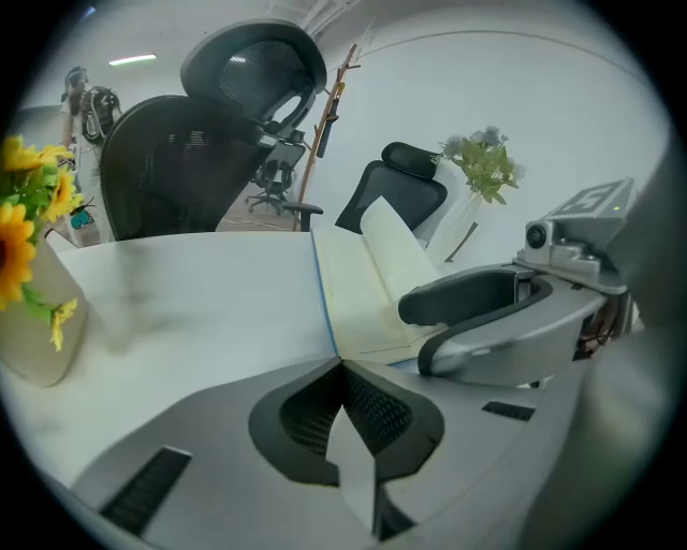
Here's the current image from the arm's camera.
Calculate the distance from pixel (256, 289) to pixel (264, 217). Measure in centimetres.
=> Approx. 219.4 cm.
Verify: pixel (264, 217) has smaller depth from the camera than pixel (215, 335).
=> Nope.
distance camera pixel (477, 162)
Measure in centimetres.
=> Approx. 24.5 cm.
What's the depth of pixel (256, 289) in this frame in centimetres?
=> Approx. 15.2 cm.
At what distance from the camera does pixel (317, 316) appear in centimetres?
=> Approx. 15.7 cm.
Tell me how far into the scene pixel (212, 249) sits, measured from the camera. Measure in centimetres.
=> Approx. 16.5 cm.
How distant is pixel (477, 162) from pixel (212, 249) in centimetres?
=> Approx. 50.3 cm.
